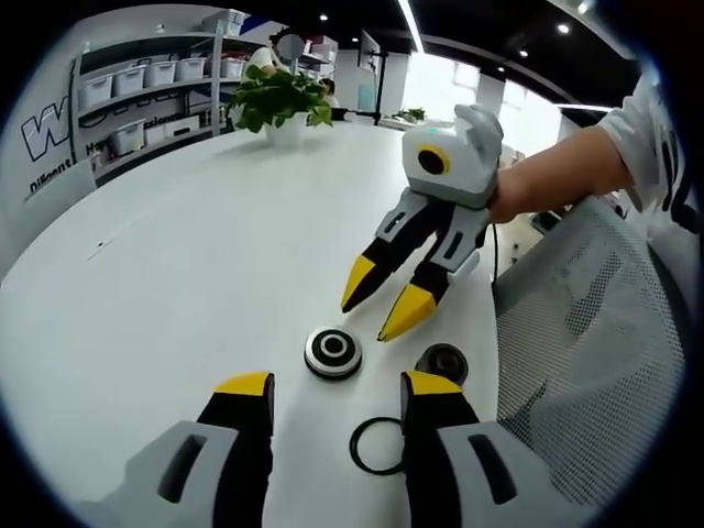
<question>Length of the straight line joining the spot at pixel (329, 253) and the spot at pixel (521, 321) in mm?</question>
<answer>250 mm</answer>
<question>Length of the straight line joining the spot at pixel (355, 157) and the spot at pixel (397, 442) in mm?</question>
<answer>682 mm</answer>
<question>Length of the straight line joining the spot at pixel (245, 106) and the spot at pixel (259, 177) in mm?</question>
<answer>360 mm</answer>
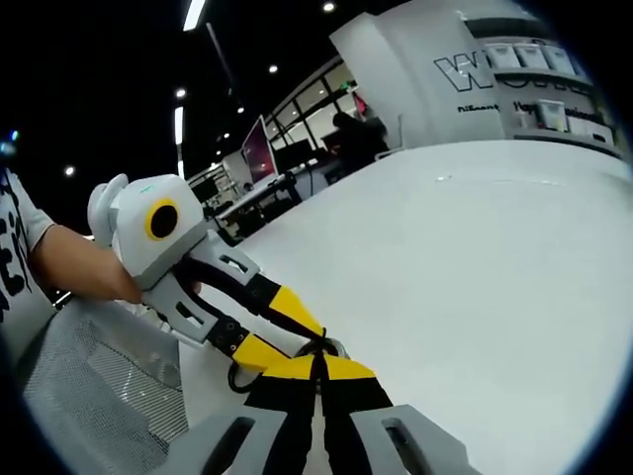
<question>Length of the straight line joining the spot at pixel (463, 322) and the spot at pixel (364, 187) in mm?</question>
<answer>506 mm</answer>
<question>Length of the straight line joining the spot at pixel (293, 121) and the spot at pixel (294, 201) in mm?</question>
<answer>3694 mm</answer>
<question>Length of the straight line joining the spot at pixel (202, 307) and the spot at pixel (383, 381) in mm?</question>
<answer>137 mm</answer>
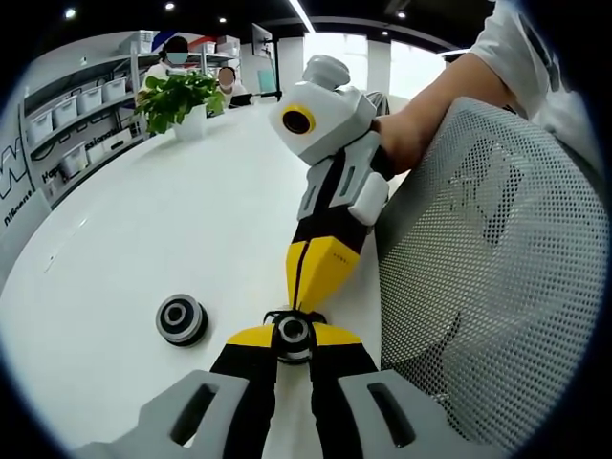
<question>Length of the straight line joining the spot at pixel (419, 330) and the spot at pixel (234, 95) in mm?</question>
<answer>1976 mm</answer>
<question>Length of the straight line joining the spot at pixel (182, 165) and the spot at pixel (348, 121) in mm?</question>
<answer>435 mm</answer>
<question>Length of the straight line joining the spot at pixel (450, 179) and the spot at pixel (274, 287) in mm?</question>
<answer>195 mm</answer>
